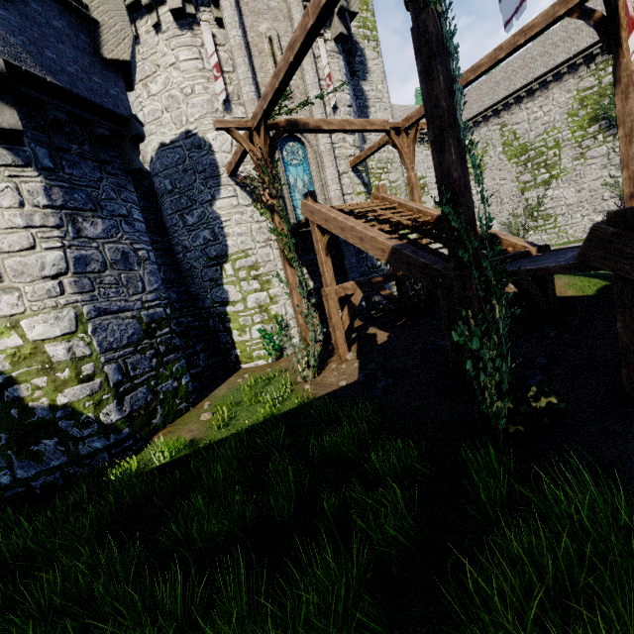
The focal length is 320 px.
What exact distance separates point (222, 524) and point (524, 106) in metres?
36.4

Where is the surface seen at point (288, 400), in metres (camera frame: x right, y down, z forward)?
(-0.77, 2.28, 8.63)

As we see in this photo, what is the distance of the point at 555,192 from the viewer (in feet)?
88.4

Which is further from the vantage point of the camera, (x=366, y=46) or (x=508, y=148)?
(x=508, y=148)

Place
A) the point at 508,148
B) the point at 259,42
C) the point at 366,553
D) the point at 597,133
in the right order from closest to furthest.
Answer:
the point at 366,553
the point at 259,42
the point at 597,133
the point at 508,148

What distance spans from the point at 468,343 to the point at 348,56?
59.8 ft

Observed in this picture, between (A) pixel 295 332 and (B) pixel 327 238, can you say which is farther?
(A) pixel 295 332

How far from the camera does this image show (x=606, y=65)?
73.3 feet

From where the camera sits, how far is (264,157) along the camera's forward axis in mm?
9008

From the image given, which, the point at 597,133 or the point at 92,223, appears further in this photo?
the point at 597,133

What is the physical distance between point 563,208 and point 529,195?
3079mm

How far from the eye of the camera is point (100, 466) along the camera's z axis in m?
6.48

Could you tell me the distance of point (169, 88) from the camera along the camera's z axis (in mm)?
11984

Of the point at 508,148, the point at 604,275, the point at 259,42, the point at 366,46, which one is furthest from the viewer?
the point at 508,148

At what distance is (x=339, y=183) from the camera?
13.9m

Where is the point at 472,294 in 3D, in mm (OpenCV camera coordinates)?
(2130, -306, 4355)

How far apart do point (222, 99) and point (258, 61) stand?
2523 mm

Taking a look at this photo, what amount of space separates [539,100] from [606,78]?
4.41 metres

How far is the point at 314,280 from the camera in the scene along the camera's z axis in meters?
14.1

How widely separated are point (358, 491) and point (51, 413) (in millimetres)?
6712

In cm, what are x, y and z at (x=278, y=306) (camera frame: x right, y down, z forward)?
(-161, -44, 1334)

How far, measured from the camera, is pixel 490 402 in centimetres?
455

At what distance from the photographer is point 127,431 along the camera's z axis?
25.0 ft
